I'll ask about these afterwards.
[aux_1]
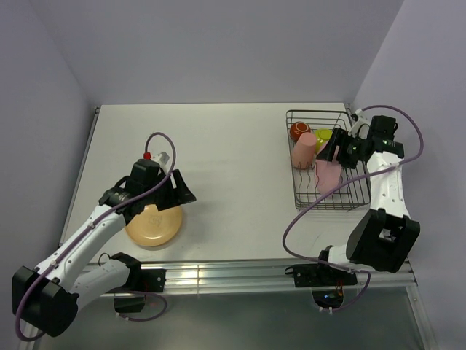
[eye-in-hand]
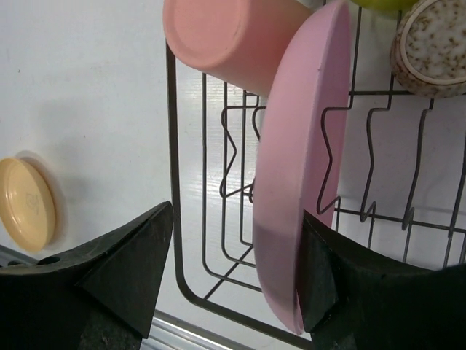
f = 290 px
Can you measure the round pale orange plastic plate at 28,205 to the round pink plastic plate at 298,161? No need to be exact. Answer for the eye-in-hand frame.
~0.68 m

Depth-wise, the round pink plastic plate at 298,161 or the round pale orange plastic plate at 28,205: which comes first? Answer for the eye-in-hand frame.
the round pink plastic plate

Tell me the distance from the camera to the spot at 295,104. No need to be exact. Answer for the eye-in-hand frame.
~0.10 m

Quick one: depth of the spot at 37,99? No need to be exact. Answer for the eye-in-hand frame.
~0.51 m

